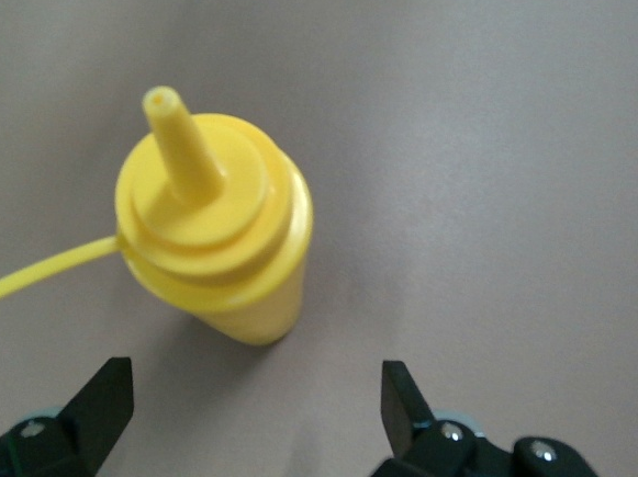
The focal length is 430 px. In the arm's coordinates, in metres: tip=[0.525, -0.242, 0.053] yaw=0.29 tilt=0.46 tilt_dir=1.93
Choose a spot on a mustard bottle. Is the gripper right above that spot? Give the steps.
Mustard bottle: at (224, 242)
Spot straight below the gripper: (271, 369)
Gap right in the picture: about 0.001 m
Gap up in the picture: about 0.025 m
Picture right, in the arm's axes = (cos(yaw), sin(yaw)) = (cos(0.29), sin(0.29)) = (0.958, 0.286)
Picture up, in the arm's axes = (-sin(yaw), cos(yaw)) = (-0.286, 0.958)
Move = gap right * picture right + gap up * picture up = 0.001 * (0.958, 0.286) + 0.025 * (-0.286, 0.958) = (-0.006, 0.024) m
Goal = tip + move = (0.525, -0.242) + (-0.006, 0.024) = (0.519, -0.218) m
Length of the move = sqrt((-0.006)^2 + 0.024^2) = 0.025 m
Lined up (within 0.02 m)? 0.025 >= 0.02, so no
